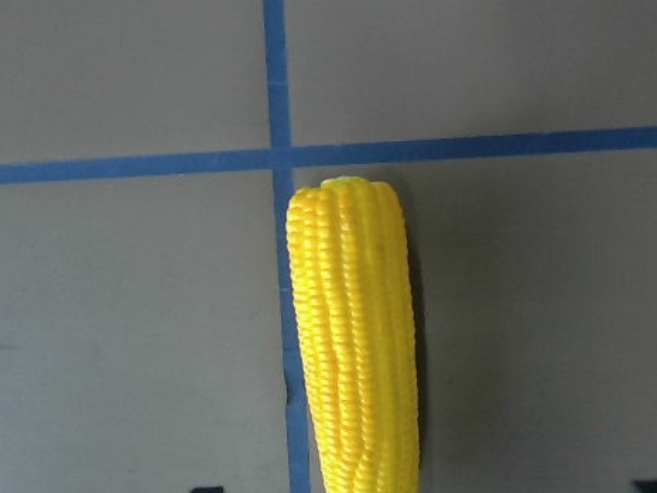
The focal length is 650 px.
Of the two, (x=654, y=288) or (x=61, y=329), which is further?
(x=61, y=329)

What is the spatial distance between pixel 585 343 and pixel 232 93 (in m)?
0.20

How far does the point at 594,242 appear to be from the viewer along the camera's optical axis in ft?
0.96

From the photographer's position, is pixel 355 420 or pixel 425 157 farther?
pixel 425 157

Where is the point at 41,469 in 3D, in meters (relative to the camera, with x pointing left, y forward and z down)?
(0.143, 0.333, 0.112)

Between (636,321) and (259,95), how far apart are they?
0.20 metres

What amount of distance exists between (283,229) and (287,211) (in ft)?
0.11

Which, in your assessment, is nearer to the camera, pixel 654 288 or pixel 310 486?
pixel 654 288

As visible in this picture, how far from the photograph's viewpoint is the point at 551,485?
0.30 m

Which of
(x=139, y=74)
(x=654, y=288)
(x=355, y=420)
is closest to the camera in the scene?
(x=355, y=420)

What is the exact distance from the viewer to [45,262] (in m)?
0.33

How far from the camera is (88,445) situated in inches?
12.98

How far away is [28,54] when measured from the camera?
32.3 centimetres

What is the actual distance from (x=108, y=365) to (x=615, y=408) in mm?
244

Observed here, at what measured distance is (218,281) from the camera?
317 millimetres

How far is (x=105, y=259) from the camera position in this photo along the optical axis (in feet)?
1.06

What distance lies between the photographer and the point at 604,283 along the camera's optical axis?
293mm

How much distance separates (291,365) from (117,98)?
0.497 ft

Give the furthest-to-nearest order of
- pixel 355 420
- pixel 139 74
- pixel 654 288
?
pixel 139 74, pixel 654 288, pixel 355 420

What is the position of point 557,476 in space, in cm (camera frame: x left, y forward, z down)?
(-10.8, 30.0, 10.9)

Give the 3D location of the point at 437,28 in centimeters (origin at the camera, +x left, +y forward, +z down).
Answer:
(-5.0, 29.8, -9.9)

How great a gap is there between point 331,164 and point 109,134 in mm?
107

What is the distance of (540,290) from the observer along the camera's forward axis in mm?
297
